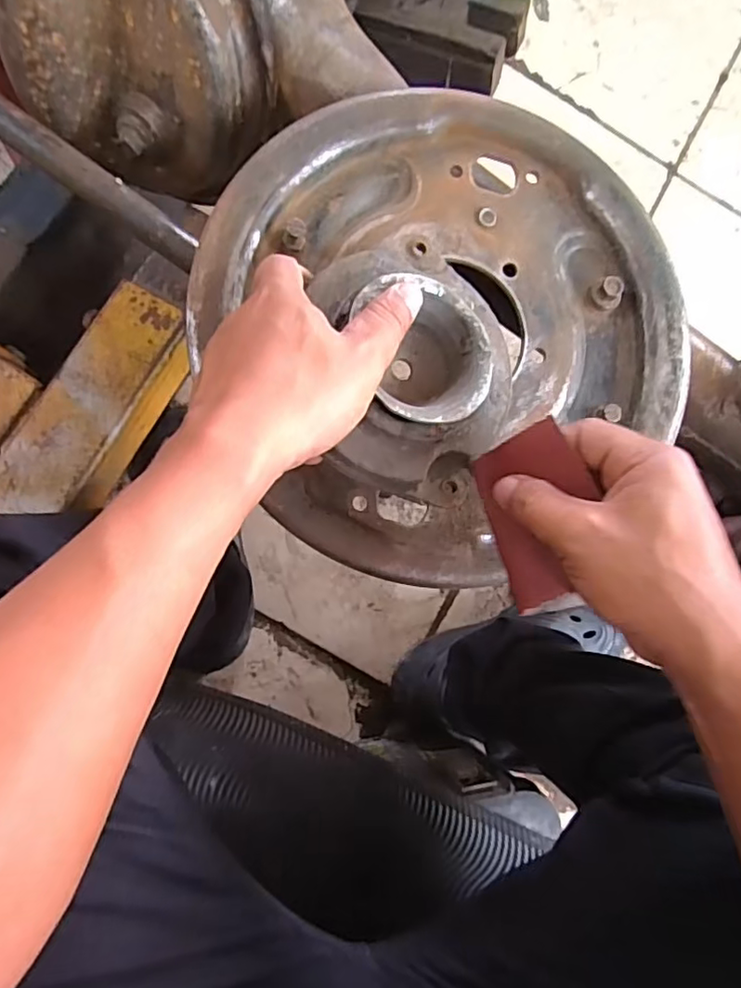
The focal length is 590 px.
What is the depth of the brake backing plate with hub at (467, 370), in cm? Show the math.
Edge pixels: (186, 339), (689, 339)
Actual size ~ 28.3 cm
Size in the image = 689 - 186 = 503 px
Distance = focal length * actual size / size in the image = 590 * 28.3 / 503 = 33.2 cm
